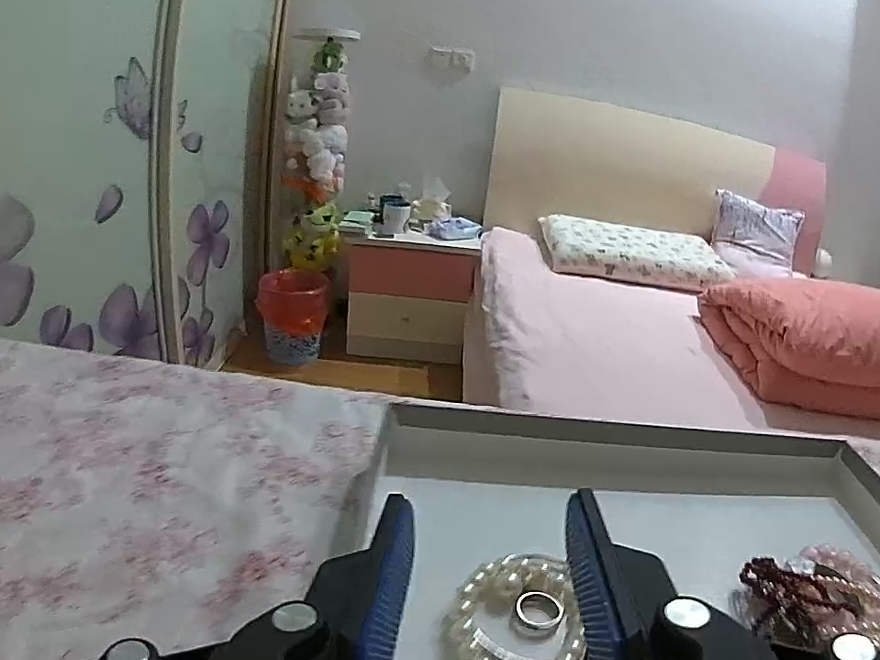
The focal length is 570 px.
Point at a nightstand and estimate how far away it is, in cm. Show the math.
Location: (412, 281)
Opposite edges: (406, 358), (415, 232)
Size in pixels = √((415 − 406)² + (358 − 232)²) = 126 px
Actual size ≈ 46.4 cm
Distance from the camera = focal length × actual size / size in pixels = 570 × 46.4 / 126 = 209.9 cm
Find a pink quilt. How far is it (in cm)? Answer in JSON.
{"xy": [35, 508], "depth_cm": 22.6}
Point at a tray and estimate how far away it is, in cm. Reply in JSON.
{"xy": [708, 500], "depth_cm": 33.1}
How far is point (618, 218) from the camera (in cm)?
216.0
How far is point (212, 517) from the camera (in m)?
0.259
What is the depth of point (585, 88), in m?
2.016
